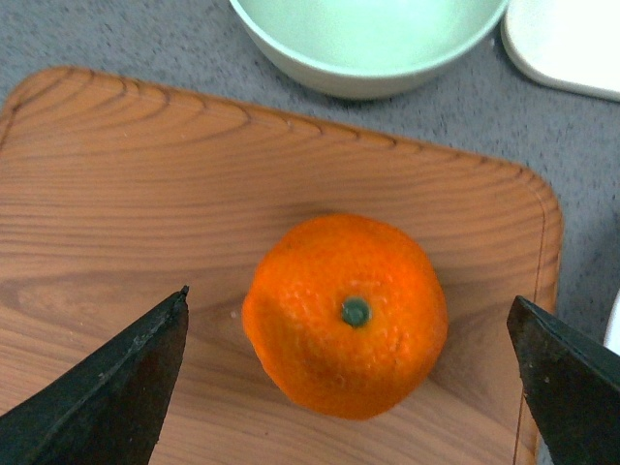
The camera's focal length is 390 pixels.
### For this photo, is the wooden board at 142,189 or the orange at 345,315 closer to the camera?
The orange.

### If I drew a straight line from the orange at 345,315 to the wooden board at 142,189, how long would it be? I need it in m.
0.133 meters.

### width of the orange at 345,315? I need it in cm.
6.3 centimeters.

